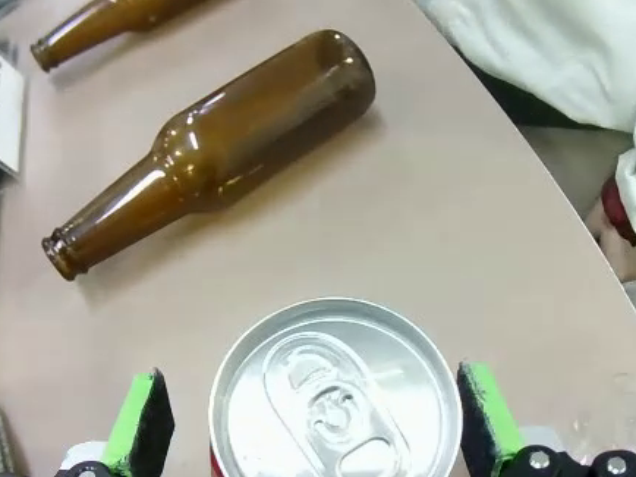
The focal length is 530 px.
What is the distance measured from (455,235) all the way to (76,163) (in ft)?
0.770

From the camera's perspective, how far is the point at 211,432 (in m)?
0.102

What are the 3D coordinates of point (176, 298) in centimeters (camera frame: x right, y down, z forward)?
(-7.0, 3.0, 25.8)

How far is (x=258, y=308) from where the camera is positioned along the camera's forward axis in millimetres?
251

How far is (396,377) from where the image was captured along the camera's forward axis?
0.110 meters

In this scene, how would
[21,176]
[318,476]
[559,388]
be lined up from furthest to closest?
[21,176] > [559,388] > [318,476]

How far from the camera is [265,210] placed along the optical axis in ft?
0.926

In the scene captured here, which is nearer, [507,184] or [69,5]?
[507,184]

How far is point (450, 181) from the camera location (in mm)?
283

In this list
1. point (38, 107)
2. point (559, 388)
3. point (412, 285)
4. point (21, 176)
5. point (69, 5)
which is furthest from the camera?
point (69, 5)

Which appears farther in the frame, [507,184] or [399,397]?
[507,184]

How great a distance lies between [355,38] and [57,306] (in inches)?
10.26

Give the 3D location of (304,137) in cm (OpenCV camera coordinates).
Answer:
(-0.7, -5.3, 27.5)

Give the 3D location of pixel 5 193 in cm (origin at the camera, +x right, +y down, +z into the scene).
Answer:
(-20.6, -3.1, 30.9)

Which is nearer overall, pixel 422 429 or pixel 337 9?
pixel 422 429

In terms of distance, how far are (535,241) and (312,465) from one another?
0.655 ft

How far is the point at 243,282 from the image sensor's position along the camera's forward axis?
26.0 centimetres

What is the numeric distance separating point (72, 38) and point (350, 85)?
0.218 metres

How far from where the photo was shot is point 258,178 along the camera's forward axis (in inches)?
10.78

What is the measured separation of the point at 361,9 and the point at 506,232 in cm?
21.3

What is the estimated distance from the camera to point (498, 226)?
265 mm

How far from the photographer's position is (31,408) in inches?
9.05

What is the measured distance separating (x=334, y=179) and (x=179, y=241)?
9.0 centimetres
